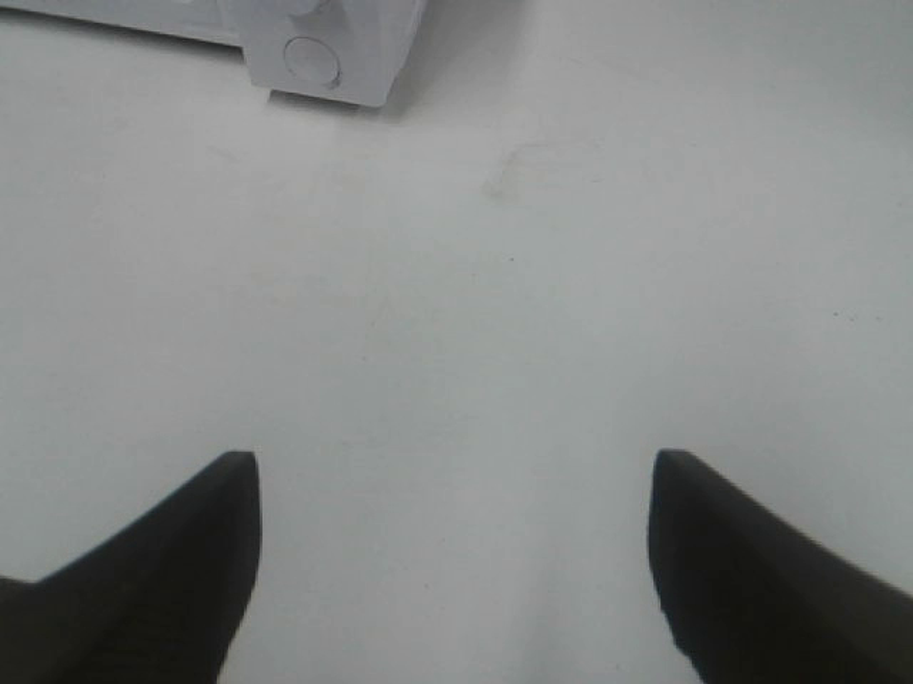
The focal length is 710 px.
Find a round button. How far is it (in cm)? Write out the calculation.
Location: (311, 60)
Opposite edges: (284, 52), (340, 68)
Apparent size = √((340 − 284)² + (68 − 52)²) = 58 px
Actual size ≈ 3.6 cm
Distance = focal length × actual size ÷ apparent size = 710 × 3.6 ÷ 58 = 44.1 cm
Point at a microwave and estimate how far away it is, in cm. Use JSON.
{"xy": [340, 50], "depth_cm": 43.9}
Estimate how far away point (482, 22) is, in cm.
54.9
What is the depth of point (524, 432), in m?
0.379
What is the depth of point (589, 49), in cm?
53.9
